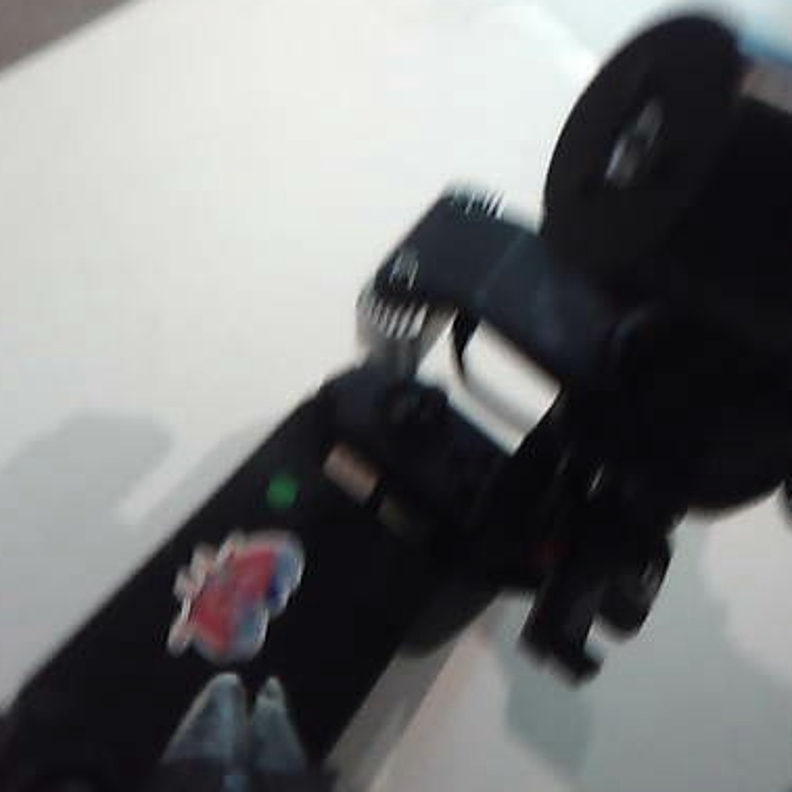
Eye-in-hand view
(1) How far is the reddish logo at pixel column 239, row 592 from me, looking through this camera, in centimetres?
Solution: ~30.8 centimetres
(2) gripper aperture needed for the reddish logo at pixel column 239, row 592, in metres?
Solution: ~0.036 metres
